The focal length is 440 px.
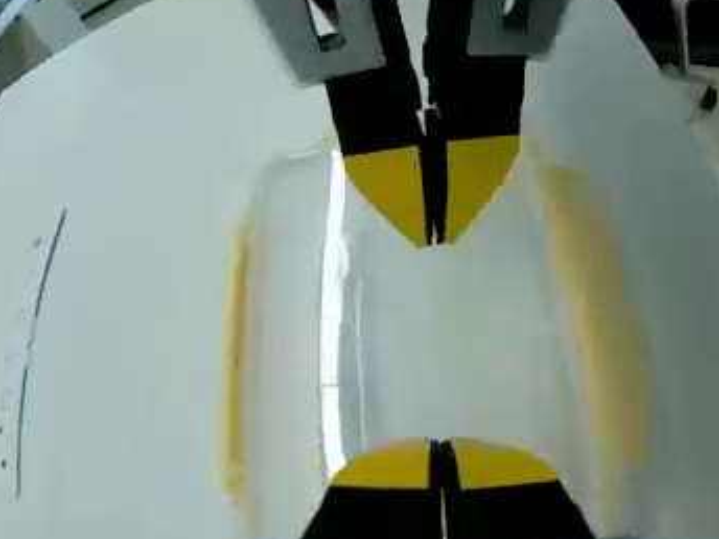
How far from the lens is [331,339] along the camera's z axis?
0.242 metres

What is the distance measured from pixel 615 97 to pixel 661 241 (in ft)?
0.384

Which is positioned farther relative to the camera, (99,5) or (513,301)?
(99,5)

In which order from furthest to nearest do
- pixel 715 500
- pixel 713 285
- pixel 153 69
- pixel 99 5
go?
pixel 99 5
pixel 153 69
pixel 713 285
pixel 715 500

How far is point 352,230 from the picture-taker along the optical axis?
26.9 cm

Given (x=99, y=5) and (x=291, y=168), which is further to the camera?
(x=99, y=5)

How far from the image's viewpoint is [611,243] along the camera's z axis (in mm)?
213

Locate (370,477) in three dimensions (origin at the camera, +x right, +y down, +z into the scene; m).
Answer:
(0.001, 0.044, 0.086)

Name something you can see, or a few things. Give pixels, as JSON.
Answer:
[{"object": "clear storage box", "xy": [423, 341]}]

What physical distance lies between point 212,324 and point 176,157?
171mm

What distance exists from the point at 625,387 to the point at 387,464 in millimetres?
153

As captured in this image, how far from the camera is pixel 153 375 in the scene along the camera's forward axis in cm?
27.0

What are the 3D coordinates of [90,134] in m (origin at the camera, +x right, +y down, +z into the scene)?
(-0.330, -0.150, 0.441)

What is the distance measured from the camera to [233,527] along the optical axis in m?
0.213

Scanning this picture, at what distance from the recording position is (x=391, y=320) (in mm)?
236

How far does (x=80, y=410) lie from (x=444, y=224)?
1.019 ft

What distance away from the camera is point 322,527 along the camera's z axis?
0.234 feet

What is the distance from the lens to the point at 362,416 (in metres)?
0.219
